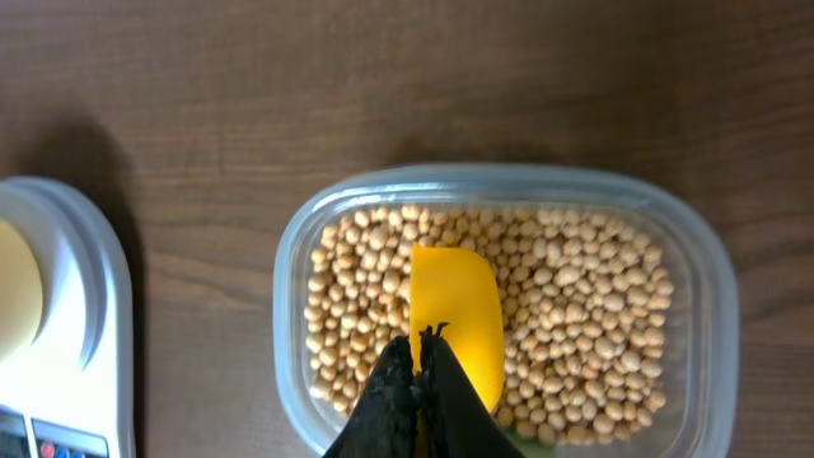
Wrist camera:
Operator: Horizontal alignment with the scoop at (20, 281) requires moving which way, left or right? Return JSON.
Robot: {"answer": "left"}
Operator: Does the TCP fall short of the scale at (66, 374) after 8 cm along its heading? Return JSON.
Robot: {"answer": true}
Operator: If you want to line up with the scale at (66, 374), is it a left or a right move? Return JSON.
Robot: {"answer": "left"}
Operator: For alignment with the bowl at (691, 430), what lateral step should the arm take? [cm] Return JSON. Use signs: + is right.
Robot: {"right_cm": 9.5}
Operator: The scoop at (20, 281): how far in front of the fingers, along the direction the hand points? [cm] Return JSON.
Robot: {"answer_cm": 12.9}
